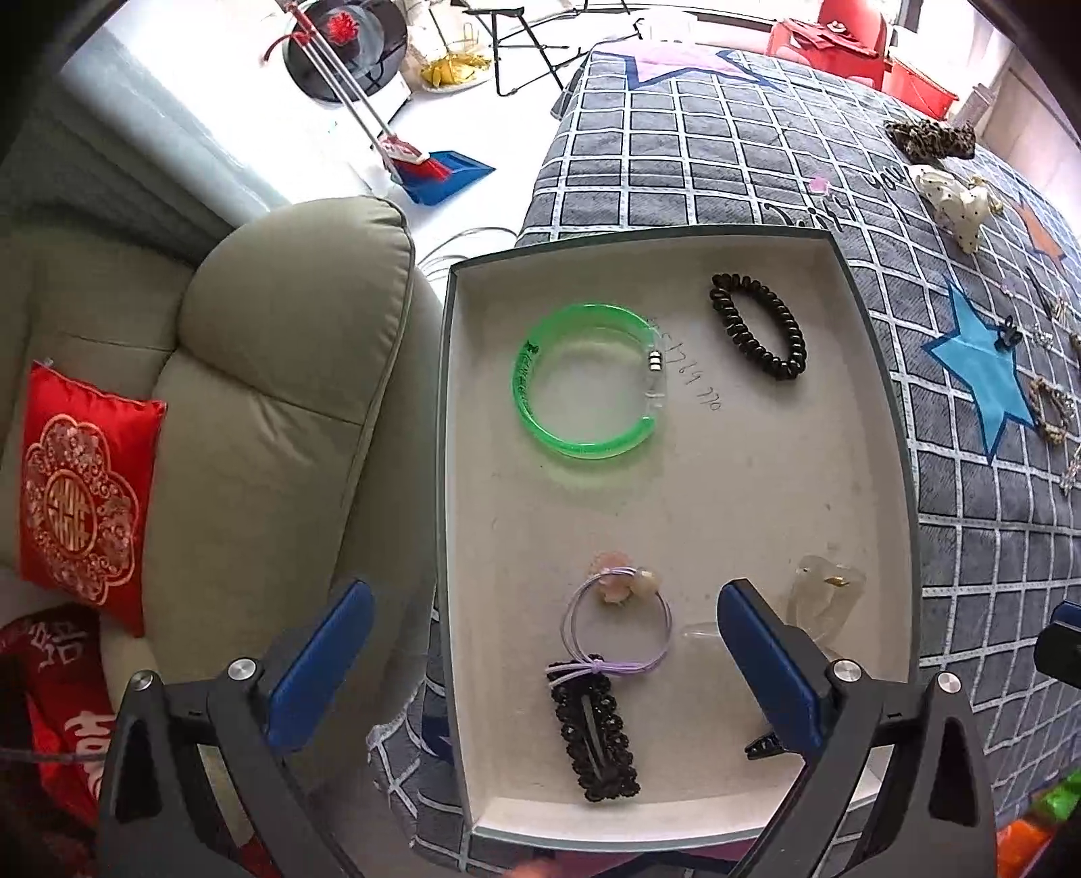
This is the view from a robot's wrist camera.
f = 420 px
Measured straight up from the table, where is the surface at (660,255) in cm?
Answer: 1.8 cm
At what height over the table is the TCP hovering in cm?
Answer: 5.6 cm
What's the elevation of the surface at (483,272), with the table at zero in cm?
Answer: 2.4 cm
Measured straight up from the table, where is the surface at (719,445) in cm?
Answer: 0.0 cm
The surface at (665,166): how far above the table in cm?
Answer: 0.0 cm
